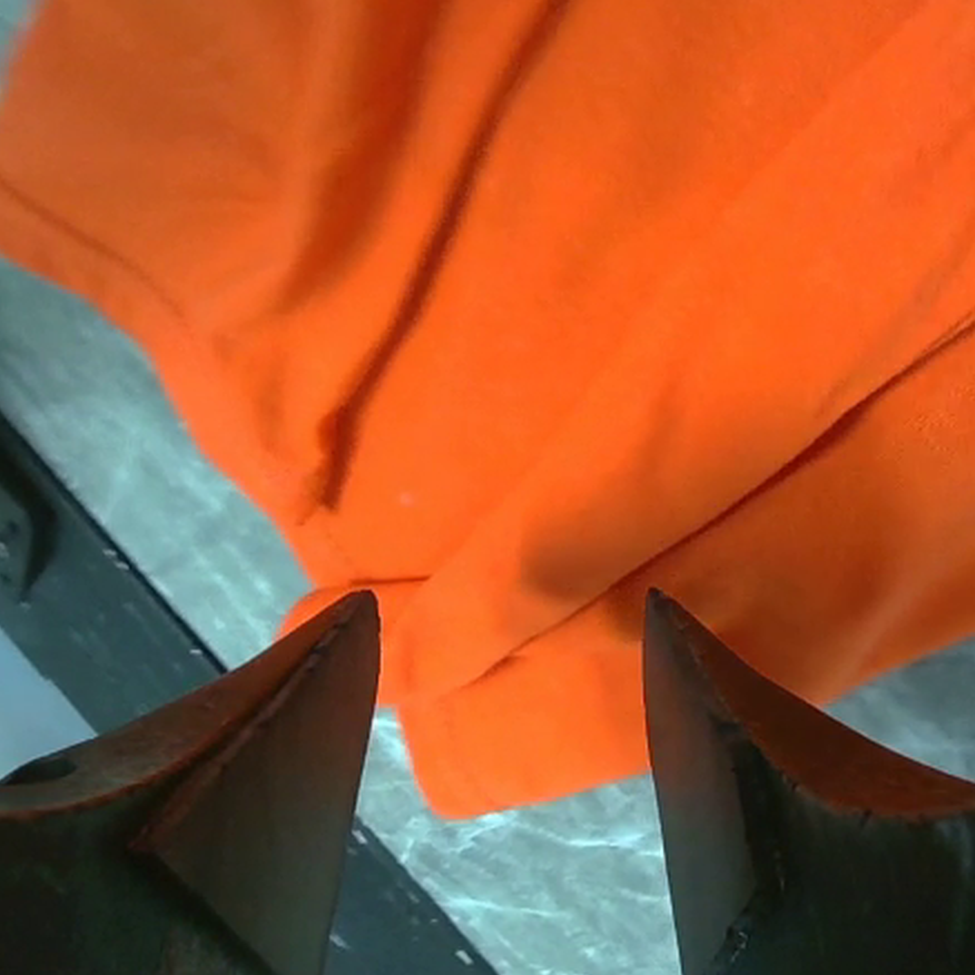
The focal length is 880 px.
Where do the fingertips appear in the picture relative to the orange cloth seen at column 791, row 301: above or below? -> below
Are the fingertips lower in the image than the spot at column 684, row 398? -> yes
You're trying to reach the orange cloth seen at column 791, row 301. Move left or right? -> right
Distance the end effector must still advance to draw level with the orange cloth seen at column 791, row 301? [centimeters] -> 2.4 centimeters
